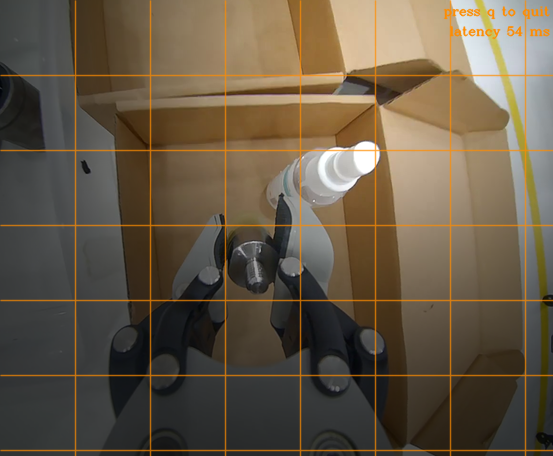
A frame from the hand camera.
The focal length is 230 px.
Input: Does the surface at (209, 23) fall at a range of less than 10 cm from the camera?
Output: no
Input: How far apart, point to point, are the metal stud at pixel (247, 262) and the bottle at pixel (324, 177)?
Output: 6.5 cm
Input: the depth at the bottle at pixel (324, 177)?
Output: 12.9 cm
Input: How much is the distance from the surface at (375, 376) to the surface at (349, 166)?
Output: 8.6 cm
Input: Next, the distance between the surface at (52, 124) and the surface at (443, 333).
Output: 37.3 cm
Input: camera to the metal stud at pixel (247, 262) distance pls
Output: 10.1 cm
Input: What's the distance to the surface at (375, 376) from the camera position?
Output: 6.7 cm
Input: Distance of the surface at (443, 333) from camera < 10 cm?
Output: no
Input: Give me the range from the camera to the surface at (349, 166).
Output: 11.3 cm
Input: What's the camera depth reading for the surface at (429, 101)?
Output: 19.9 cm
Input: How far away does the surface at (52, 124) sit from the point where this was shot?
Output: 11.2 cm
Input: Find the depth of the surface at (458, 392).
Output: 26.3 cm
